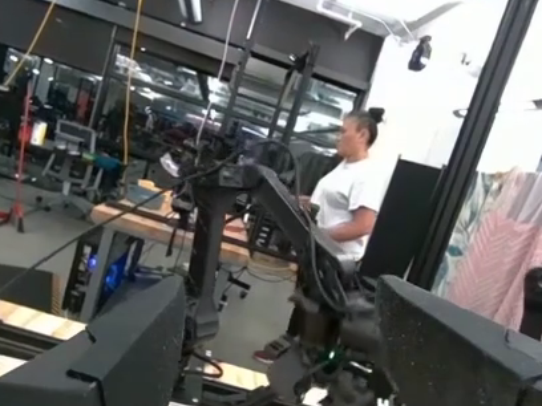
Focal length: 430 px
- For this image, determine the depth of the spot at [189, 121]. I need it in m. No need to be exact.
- around 4.89 m
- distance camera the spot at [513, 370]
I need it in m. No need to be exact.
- around 0.06 m
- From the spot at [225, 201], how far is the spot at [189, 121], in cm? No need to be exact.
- around 437 cm
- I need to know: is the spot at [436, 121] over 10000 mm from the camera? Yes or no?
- no
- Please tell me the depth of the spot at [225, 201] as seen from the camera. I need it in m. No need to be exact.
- around 0.71 m
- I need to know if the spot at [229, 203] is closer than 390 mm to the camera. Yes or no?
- no
